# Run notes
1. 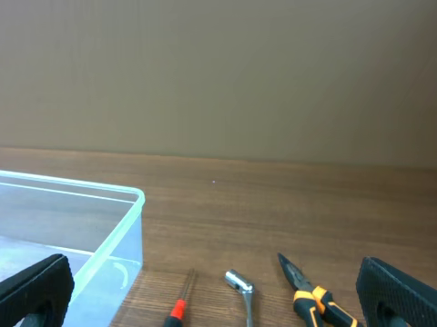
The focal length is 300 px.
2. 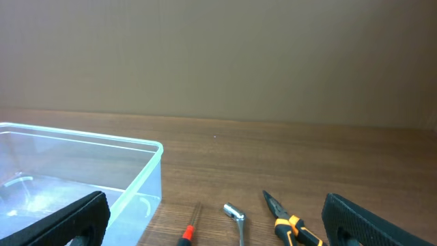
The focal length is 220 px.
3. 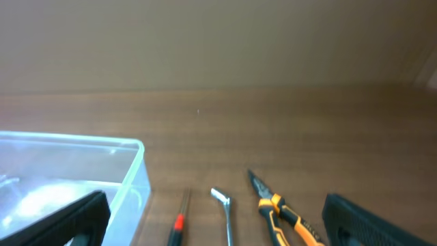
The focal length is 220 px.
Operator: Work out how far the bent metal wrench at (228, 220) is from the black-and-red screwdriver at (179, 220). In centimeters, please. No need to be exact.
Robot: 7cm
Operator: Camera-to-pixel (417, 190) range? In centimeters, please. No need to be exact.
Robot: 35cm
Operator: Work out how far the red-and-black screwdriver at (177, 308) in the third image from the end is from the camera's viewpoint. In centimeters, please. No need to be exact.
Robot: 28cm
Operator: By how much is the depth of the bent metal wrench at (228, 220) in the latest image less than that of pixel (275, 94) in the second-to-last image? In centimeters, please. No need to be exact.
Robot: 29cm
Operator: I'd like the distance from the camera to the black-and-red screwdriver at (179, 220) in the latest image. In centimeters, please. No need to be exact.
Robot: 31cm
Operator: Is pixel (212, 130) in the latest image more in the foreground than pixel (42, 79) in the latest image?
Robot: yes
